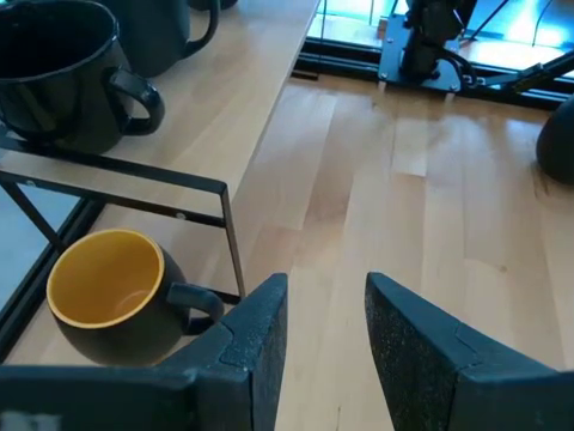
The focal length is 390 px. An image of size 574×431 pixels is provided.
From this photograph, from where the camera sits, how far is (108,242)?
32.4 centimetres

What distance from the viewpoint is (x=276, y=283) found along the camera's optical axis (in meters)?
0.098

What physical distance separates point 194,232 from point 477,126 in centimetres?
44.0

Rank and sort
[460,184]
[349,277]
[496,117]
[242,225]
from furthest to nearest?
[496,117] > [460,184] > [242,225] > [349,277]

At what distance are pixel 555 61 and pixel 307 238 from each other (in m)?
0.454

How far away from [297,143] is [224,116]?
0.693 ft

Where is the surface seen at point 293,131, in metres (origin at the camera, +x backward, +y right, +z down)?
(-0.559, 0.009, -0.121)

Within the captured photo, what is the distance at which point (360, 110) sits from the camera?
1.938 ft

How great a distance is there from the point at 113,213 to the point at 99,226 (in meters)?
0.022

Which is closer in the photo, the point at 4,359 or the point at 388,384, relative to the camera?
the point at 388,384

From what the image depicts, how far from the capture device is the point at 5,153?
11.90 inches

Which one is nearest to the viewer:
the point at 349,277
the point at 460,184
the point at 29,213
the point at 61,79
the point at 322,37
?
the point at 61,79

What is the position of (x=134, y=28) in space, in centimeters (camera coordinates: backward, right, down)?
(-32.8, -12.9, -15.9)

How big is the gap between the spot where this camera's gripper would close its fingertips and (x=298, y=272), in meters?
0.315

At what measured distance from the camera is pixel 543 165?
0.511 metres

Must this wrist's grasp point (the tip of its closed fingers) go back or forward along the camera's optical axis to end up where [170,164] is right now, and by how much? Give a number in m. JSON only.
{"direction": "forward", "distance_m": 0.199}

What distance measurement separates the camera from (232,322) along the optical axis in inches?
2.89

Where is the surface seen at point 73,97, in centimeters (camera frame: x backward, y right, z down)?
(-25.3, -14.0, -7.7)

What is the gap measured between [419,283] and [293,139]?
0.260m

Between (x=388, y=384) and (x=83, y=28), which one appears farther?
(x=83, y=28)

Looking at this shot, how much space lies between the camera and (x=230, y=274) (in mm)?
418

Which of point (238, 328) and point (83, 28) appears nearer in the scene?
point (238, 328)

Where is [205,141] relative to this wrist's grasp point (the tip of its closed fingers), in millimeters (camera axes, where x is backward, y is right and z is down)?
(-215, -79, -82)

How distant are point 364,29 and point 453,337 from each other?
28.81 inches

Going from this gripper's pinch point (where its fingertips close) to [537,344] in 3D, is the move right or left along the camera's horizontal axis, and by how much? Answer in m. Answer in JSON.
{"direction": "right", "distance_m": 0.238}

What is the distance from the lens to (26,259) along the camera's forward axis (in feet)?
4.467

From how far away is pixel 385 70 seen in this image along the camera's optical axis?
616mm
